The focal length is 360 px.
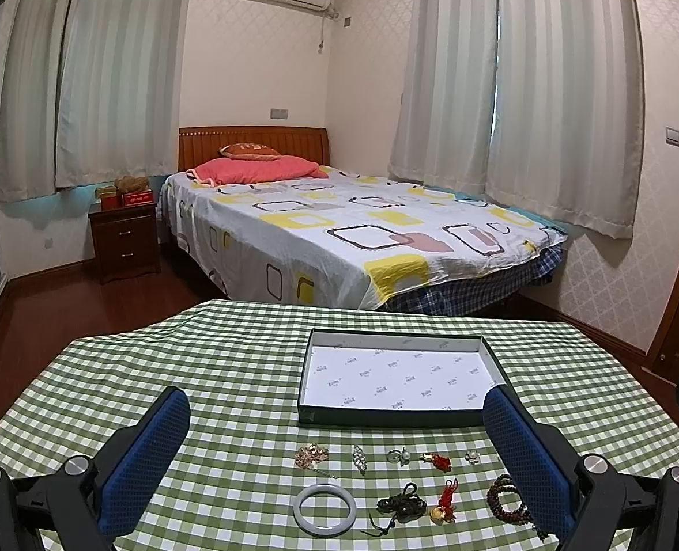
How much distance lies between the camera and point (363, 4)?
7.963 feet

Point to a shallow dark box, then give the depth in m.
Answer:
[398, 383], 0.559 m

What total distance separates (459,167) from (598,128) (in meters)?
0.922

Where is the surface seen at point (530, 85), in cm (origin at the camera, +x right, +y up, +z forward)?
(106.2, 107.6, 157.5)

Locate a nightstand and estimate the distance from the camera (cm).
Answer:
(125,242), 198.1 cm

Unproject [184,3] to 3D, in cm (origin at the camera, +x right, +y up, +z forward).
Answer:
(-109.8, 196.4, 180.2)

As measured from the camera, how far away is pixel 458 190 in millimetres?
2105

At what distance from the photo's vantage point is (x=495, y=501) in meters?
0.333

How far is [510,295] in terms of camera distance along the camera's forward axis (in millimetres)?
1439

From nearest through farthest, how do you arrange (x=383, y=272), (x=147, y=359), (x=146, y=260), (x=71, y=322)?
(x=147, y=359)
(x=383, y=272)
(x=71, y=322)
(x=146, y=260)

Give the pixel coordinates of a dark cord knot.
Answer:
[402,505]

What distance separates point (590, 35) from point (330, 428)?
2.136m

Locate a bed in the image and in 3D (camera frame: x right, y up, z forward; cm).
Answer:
(355, 236), at (4.9, 12.2, 110.0)

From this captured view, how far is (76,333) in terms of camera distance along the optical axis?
1430mm

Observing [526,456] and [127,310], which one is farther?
[127,310]

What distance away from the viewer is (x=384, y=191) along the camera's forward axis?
81.94 inches

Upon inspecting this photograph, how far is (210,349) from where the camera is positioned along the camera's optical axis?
0.612 m

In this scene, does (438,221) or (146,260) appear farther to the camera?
(146,260)

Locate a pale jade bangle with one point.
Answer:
[324, 509]

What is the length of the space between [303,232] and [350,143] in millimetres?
2124

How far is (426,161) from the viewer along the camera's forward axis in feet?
7.289

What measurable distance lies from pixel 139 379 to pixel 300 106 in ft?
9.630
